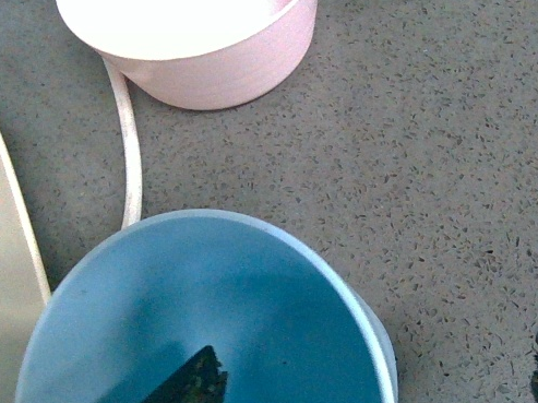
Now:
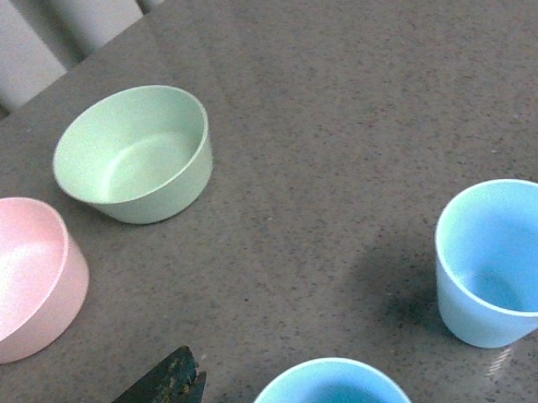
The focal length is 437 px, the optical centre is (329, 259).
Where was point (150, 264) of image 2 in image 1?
[399, 43]
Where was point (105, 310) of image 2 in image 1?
[325, 85]
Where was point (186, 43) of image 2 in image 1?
out of view
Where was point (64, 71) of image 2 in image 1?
out of view
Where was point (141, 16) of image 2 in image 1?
out of view
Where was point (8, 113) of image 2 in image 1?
out of view
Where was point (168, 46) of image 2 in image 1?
out of view
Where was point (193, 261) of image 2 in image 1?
[465, 56]
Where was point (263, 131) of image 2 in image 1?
out of view
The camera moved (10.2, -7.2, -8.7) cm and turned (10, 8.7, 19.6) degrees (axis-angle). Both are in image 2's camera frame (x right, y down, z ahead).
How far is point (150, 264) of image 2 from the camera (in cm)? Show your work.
In image 1: (399, 43)
Lens distortion: small
Corrected for the turn = (399, 43) rotated by (-10, -8.7, -19.6) degrees = (272, 131)
Shift in y = 131 - 264 = -133 px
Pixels from centre = 131 - 259 = -128 px
Depth = (focal length × move down - pixels from centre × move ahead) / shift = (437 × (-7.2) - (-128) × (-8.7)) / (-133) = (-3146.4 - 1113.6) / (-133) = -4260 / (-133) = 32.0 cm
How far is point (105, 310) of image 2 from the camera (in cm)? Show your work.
In image 1: (325, 85)
Lens distortion: small
Corrected for the turn = (325, 85) rotated by (-10, -8.7, -19.6) degrees = (217, 186)
Shift in y = 186 - 310 = -124 px
Pixels from centre = 186 - 259 = -73 px
Depth = (focal length × move down - pixels from centre × move ahead) / shift = (437 × (-7.2) - (-73) × (-8.7)) / (-124) = (-3146.4 - 635.1) / (-124) = -3781.5 / (-124) = 30.5 cm
